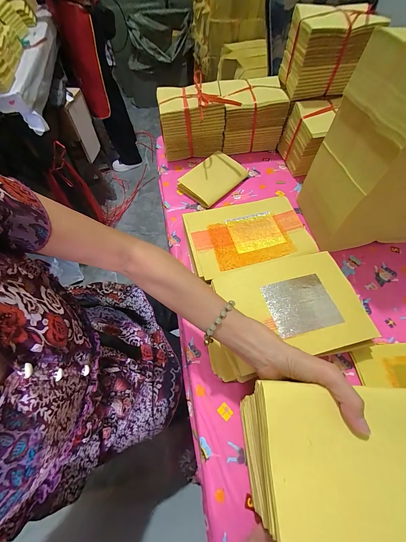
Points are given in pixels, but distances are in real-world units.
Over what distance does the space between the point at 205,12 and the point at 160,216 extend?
1.416 meters

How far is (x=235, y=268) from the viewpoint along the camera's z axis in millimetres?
437

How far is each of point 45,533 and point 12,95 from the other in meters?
1.301

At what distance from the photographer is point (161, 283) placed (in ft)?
1.002

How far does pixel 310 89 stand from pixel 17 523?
0.868m

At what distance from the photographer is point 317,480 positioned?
8.28 inches

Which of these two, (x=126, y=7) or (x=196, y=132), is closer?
(x=196, y=132)

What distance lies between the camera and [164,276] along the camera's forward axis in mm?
299

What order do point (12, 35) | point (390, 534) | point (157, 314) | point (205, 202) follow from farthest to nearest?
point (12, 35) → point (157, 314) → point (205, 202) → point (390, 534)

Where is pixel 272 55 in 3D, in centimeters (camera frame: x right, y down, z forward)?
(34.8, -108.5, 110.3)

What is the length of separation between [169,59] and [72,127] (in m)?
1.331

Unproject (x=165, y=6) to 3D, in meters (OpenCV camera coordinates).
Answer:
(-0.299, -2.100, 1.694)

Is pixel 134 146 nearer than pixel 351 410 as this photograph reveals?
No

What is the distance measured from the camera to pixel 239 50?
1266 mm

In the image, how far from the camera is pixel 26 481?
0.190 metres

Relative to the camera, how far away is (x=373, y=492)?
20.9cm

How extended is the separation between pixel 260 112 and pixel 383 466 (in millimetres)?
672

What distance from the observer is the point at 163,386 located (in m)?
0.507

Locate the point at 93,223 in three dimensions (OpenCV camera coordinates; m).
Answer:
(-0.140, -0.061, 0.277)

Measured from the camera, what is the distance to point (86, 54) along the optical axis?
115.6 cm

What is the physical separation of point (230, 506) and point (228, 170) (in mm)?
649

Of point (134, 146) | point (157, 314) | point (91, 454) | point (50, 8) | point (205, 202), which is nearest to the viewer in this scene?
point (91, 454)

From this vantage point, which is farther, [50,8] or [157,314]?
[50,8]
